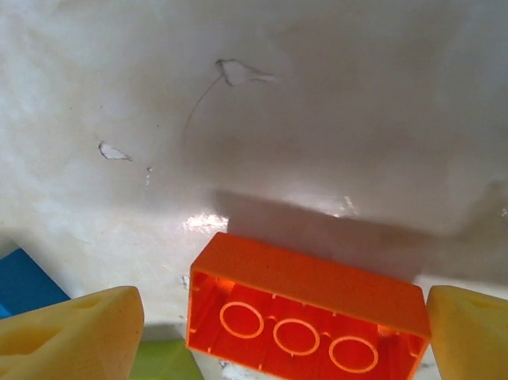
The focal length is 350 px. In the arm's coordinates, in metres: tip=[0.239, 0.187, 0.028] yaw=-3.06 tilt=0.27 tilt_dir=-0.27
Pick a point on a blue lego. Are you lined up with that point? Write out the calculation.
Blue lego: pixel (28, 289)
Going straight down, the gripper lands at: (286, 298)
Error right in the image ≈ -0.104 m
Error up in the image ≈ -0.023 m, ignoring height (the point only appears above the landing spot because of the viewpoint)
Image right, in the arm's axes = (cos(yaw), sin(yaw)) = (cos(-3.06), sin(-3.06)) = (-0.997, -0.082)
Image up, in the arm's axes = (-sin(yaw), cos(yaw)) = (0.082, -0.997)
Move = error right × image right + error up × image up = -0.104 × (-0.997, -0.082) + (-0.023) × (0.082, -0.997) = (0.102, 0.031) m
New position = tip + move = (0.239, 0.187) + (0.102, 0.031) = (0.341, 0.218) m
Length of the move = √(0.102² + 0.031²) = 0.107 m
Lined up (within 0.02 m)? 0.107 ≥ 0.02, so no
